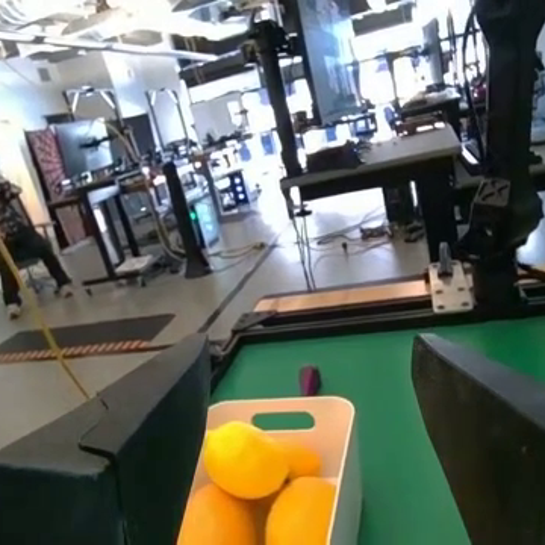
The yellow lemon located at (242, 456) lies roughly 10.4 in from the fingertips.
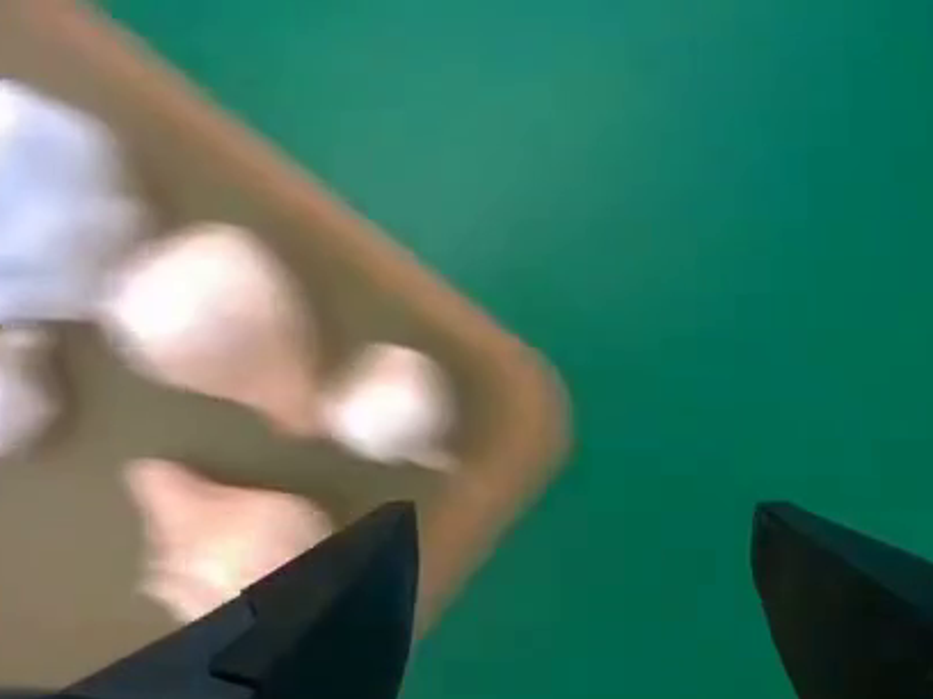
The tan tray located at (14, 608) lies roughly 7.9 in from the fingertips.
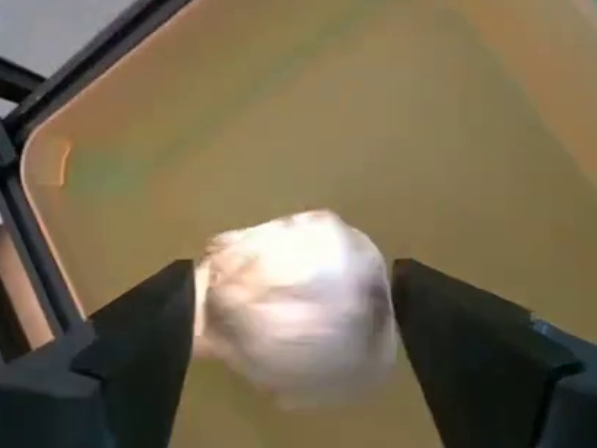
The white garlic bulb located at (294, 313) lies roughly 0.4 in from the fingertips.
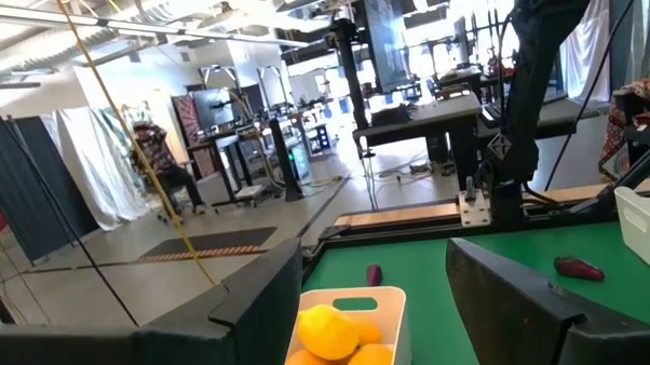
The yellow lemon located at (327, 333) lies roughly 10.5 in from the fingertips.
